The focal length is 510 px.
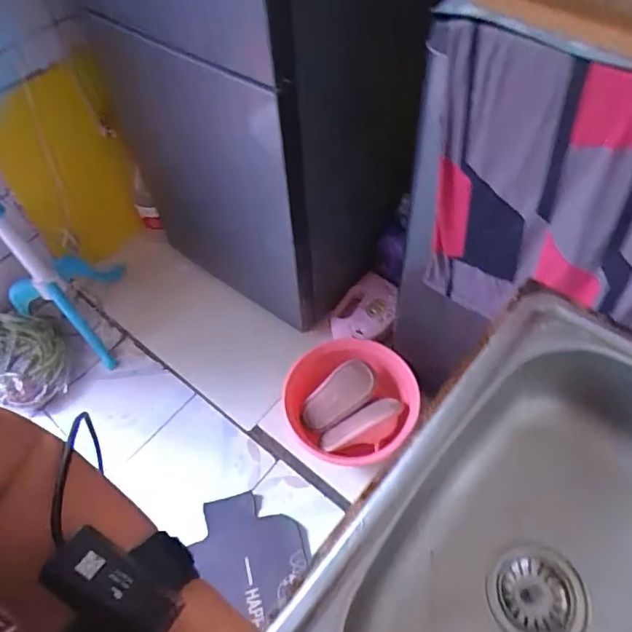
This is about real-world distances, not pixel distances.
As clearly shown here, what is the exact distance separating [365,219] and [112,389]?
793mm

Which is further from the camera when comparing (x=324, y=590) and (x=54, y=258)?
(x=54, y=258)

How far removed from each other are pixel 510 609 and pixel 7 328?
1.263 m

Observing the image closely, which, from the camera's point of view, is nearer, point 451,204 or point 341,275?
point 451,204

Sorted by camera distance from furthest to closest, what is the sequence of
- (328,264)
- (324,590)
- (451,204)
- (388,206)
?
(328,264), (388,206), (451,204), (324,590)

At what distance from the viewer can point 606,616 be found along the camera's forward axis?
57.4cm

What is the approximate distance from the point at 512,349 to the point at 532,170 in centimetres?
25.0

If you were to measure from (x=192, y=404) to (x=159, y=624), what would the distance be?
1.068 meters

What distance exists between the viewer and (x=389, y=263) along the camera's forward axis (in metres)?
1.335

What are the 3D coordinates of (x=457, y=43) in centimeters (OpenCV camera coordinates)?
(18.0, -34.7, 64.5)

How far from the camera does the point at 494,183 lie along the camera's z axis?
27.66 inches

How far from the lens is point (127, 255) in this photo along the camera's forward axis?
153.5 centimetres

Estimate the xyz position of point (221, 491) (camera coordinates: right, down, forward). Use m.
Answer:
(-0.220, 0.410, 1.182)

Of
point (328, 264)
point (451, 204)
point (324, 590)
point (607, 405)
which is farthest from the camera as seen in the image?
point (328, 264)

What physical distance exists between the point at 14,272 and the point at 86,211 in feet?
1.092

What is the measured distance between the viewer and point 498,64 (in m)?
0.618

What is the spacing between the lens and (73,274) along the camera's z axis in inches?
56.44

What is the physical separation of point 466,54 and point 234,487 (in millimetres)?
989

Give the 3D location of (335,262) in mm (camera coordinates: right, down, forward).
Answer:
(59, -162, 1538)

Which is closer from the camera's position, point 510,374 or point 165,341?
point 510,374

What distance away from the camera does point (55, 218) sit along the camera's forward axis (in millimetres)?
1511

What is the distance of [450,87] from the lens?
69.7cm

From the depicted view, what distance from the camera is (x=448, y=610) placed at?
0.569 m
